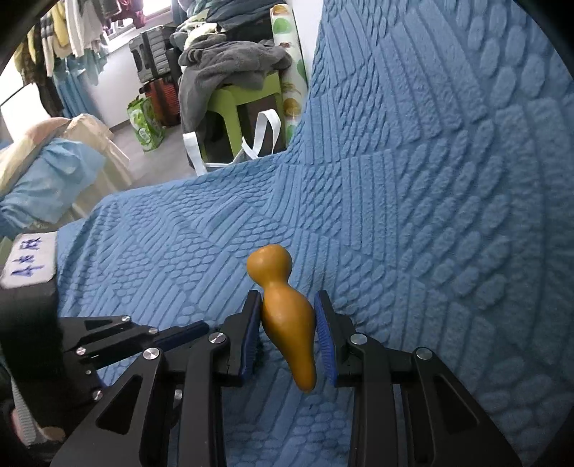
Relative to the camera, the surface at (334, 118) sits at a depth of 5.7 in.
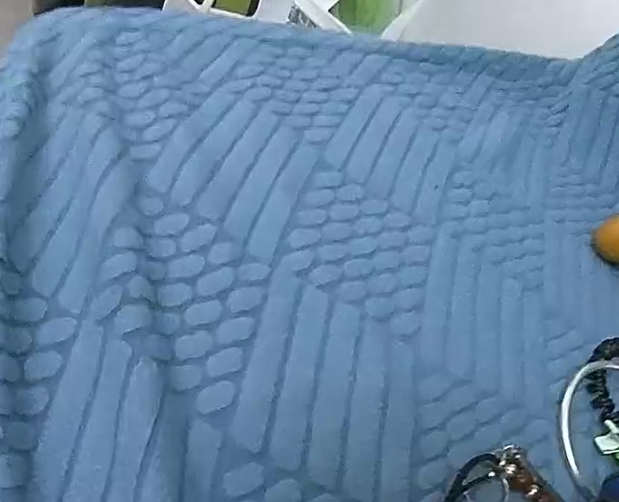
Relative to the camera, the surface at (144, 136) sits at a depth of 8.2 in.
